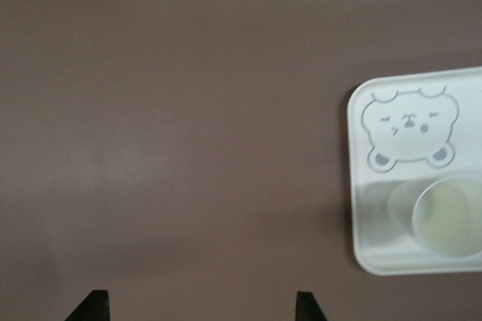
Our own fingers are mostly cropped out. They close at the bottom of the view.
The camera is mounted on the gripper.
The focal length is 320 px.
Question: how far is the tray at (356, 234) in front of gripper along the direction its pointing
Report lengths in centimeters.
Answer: 20.3 centimeters

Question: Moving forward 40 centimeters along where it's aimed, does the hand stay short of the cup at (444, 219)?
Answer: No

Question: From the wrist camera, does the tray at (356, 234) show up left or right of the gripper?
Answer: Right

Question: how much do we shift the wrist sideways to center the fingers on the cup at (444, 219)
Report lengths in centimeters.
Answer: 26.4 centimeters to the right

